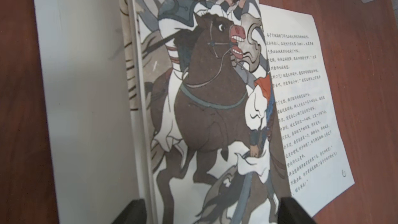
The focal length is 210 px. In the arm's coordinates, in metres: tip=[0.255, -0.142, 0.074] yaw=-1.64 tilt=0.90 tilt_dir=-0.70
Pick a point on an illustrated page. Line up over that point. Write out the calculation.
Illustrated page: at (204, 92)
Spot straight below the gripper: (186, 188)
Error right in the picture: about 0.013 m
Error up in the picture: about 0.051 m
Picture right, in the arm's axes = (cos(yaw), sin(yaw)) = (cos(-1.64), sin(-1.64)) = (-0.069, -0.998)
Picture up, in the arm's axes = (-sin(yaw), cos(yaw)) = (0.998, -0.069)
Move = error right * picture right + error up * picture up = 0.013 * (-0.069, -0.998) + 0.051 * (0.998, -0.069) = (0.050, -0.016) m
Goal = tip + move = (0.255, -0.142) + (0.050, -0.016) = (0.305, -0.158) m
Length of the move = sqrt(0.050^2 + (-0.016)^2) = 0.052 m
Lined up before the move (within 0.02 m)? 0.052 >= 0.02, so no
